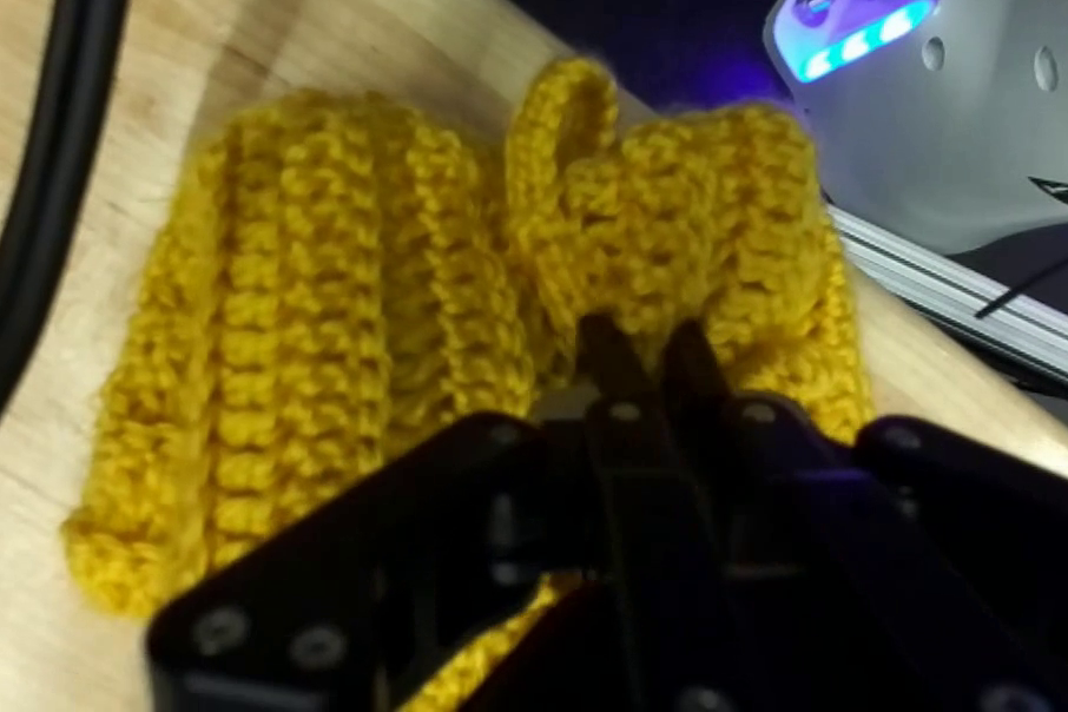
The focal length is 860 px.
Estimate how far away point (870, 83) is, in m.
0.35
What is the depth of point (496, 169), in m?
0.18
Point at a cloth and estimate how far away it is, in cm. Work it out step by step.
Location: (302, 311)
Endpoints: (104, 383), (823, 202)
Apparent size = sqrt((823 - 104)^2 + (383 - 202)^2) = 741 px
Actual size ≈ 14.6 cm
Distance from the camera = focal length * actual size / apparent size = 860 * 14.6 / 741 = 16.9 cm
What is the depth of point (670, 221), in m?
0.16
